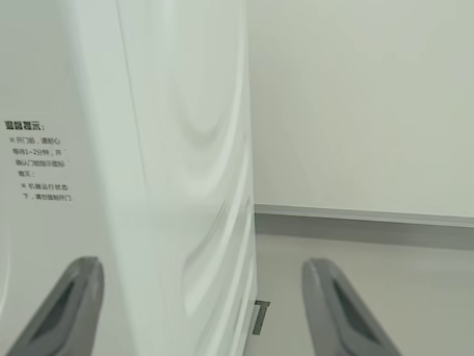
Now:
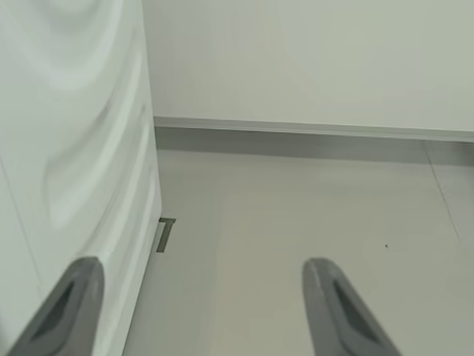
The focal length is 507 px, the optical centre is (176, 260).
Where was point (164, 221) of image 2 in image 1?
[260, 303]
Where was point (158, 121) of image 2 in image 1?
[257, 208]
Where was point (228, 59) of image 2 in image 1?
[323, 155]
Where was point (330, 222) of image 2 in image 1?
[425, 310]
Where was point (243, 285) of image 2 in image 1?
out of view
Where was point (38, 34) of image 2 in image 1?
[186, 156]
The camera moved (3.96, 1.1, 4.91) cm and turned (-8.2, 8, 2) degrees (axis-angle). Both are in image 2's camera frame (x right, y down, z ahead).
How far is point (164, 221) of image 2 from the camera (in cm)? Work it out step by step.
Match in image 1: (260, 303)
Lens distortion: small
Corrected for the turn = (260, 303) rotated by (8.2, -8, -2) degrees = (188, 228)
Disparity in x = 188 - 164 = 24 px
Pixels from centre = 188 - 176 = 12 px
Depth = (focal length * move right - pixels from centre * move ahead) / disparity = (507 * 3.96 - 12 * 4.91) / 24 = (2007.72 - 58.92) / 24 = 1948.8 / 24 = 81.2 cm
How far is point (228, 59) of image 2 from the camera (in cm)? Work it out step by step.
Match in image 1: (323, 155)
Lens distortion: small
Corrected for the turn = (323, 155) rotated by (8.2, -8, -2) degrees = (248, 77)
Disparity in x = 248 - 228 = 20 px
Pixels from centre = 248 - 176 = 72 px
Depth = (focal length * move right - pixels from centre * move ahead) / disparity = (507 * 3.96 - 72 * 4.91) / 20 = (2007.72 - 353.52) / 20 = 1654.2 / 20 = 82.7 cm
